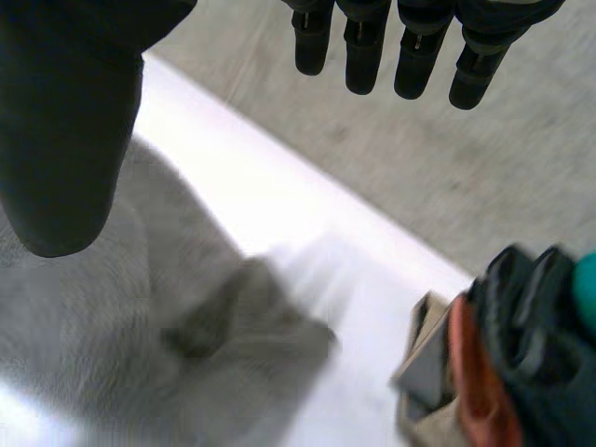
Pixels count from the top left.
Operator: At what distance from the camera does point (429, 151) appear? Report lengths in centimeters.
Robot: 57.2 cm
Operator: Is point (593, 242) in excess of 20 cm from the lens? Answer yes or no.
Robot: yes
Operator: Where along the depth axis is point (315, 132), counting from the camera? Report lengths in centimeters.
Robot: 63.2 cm
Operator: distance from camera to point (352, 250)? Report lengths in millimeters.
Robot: 455 mm
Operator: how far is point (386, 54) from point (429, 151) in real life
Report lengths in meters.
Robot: 0.161 m
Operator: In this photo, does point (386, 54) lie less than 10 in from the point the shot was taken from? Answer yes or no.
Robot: no
